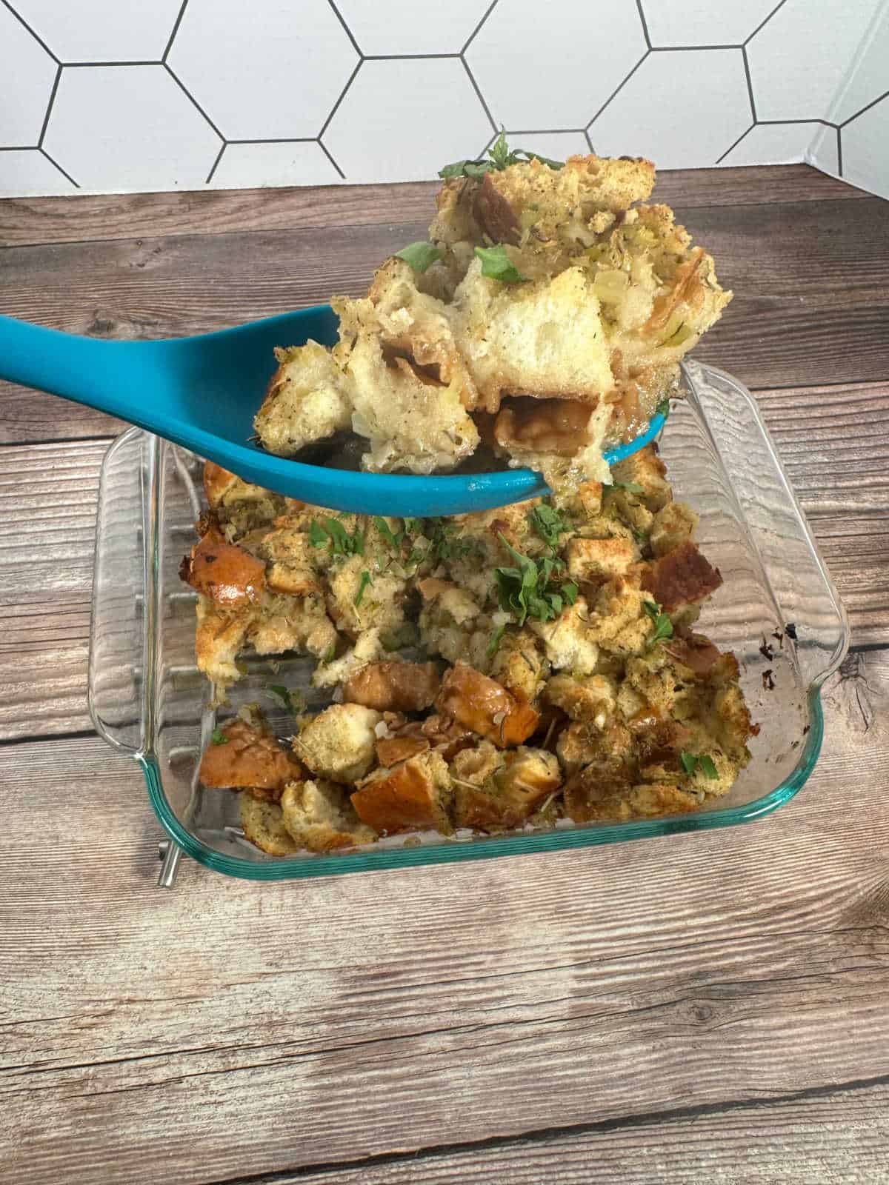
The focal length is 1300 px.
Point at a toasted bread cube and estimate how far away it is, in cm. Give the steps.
Position in the image: (247, 760)
Edge pixels: (204, 755), (300, 767)
Size in pixels = sqrt((300 - 204)^2 + (767 - 755)^2) = 97 px
True size ≈ 3.1 cm
Distance = focal length * true size / size in pixels = 1300 * 3.1 / 97 = 41.5 cm
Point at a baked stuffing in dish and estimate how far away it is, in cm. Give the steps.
Position in the image: (467, 665)
Edge pixels: (197, 655), (738, 669)
Size in pixels = sqrt((738 - 197)^2 + (669 - 655)^2) = 541 px
True size ≈ 18.2 cm
Distance = focal length * true size / size in pixels = 1300 * 18.2 / 541 = 43.7 cm
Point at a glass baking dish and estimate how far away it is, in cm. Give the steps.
Position in the image: (735, 619)
Edge pixels: (89, 678), (836, 601)
Size in pixels = sqrt((836 - 89)^2 + (678 - 601)^2) = 751 px
True size ≈ 26.2 cm
Distance = focal length * true size / size in pixels = 1300 * 26.2 / 751 = 45.4 cm
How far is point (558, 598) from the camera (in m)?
0.436
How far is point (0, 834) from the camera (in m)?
0.472
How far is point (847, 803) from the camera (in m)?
0.486
